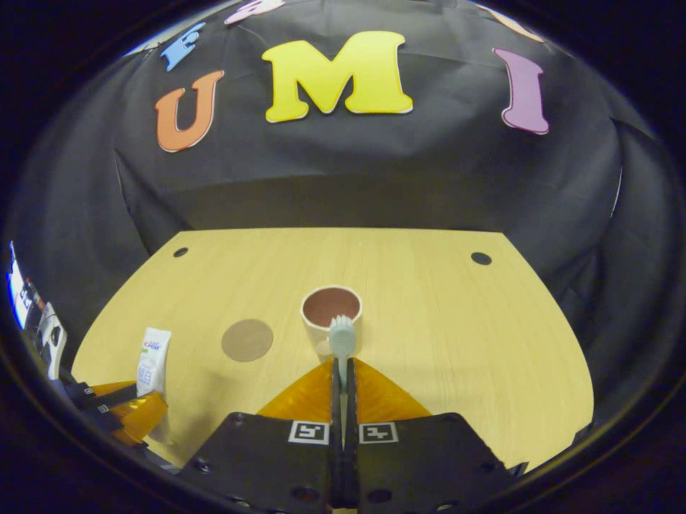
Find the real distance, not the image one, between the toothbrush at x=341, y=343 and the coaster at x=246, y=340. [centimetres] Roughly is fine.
Looks like 25 centimetres.
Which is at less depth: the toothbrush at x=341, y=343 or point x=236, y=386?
I'd say the toothbrush at x=341, y=343.
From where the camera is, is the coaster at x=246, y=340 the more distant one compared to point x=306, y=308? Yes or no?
Yes
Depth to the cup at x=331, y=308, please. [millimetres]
Around 306 millimetres.
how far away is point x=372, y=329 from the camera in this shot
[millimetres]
339 millimetres, roughly.
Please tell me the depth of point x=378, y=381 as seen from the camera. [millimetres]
It's 107 millimetres away.
